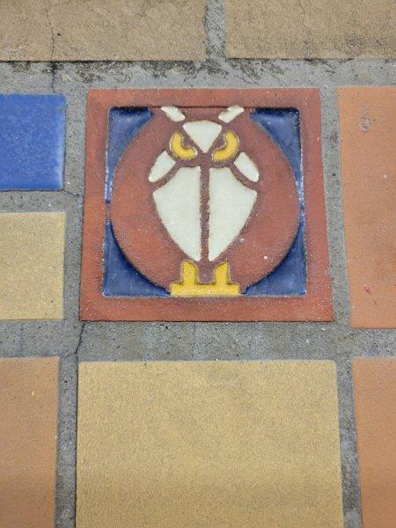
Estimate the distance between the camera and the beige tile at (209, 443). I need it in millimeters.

346mm

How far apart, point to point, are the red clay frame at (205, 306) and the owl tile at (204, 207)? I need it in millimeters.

41mm

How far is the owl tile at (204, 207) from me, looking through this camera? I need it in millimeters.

362mm

